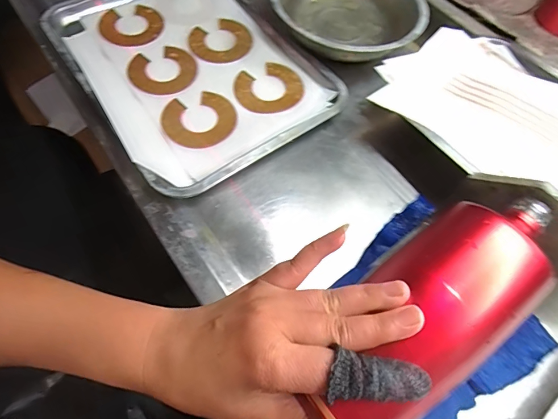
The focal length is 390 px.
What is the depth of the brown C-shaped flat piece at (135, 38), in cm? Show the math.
Endpoints: (98, 30), (164, 22)
Real size ≈ 9.2 cm
Size in the image = √((164 − 98)² + (30 − 22)²) = 66 px
Distance from the camera = focal length × real size / size in the image = 390 × 9.2 / 66 = 54.4 cm
